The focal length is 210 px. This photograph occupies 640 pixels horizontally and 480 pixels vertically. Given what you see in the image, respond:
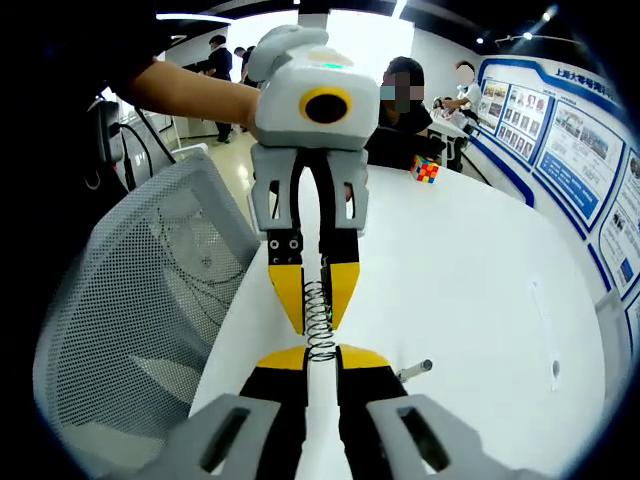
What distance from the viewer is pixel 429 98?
3067mm

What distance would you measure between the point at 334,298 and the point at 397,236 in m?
0.253

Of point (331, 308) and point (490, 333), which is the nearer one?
point (331, 308)

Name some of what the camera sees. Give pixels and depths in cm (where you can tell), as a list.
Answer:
- mesh chair (140,300)
- spring (318,319)
- colour cube (428,170): 49.2 cm

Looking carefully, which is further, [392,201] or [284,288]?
[392,201]

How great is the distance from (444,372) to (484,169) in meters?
3.861

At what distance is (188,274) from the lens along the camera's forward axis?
0.764 feet

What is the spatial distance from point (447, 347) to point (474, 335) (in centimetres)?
5.7

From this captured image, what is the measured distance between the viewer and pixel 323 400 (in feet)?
0.573

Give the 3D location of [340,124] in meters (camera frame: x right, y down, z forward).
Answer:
(0.010, -0.073, 0.111)

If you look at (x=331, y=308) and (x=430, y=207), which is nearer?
(x=331, y=308)

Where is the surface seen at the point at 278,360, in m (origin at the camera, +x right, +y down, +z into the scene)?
(-0.020, 0.050, 0.083)

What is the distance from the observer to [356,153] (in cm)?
14.4

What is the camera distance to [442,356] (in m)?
0.210

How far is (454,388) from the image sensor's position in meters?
0.178

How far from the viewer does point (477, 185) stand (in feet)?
1.919

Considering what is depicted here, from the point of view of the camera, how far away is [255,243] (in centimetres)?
31.2
